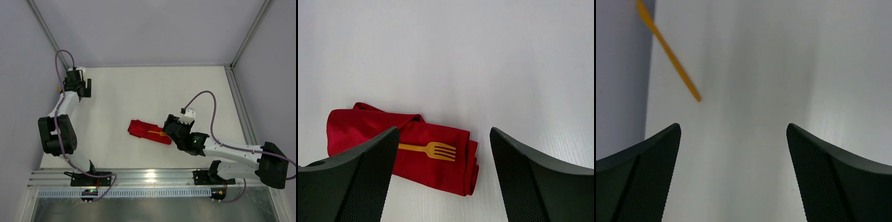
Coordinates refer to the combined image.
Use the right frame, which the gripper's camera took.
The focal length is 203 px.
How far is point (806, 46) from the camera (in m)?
0.240
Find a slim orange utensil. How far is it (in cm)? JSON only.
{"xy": [667, 50], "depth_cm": 29.4}
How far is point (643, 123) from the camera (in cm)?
32.9
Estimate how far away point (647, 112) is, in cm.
31.2
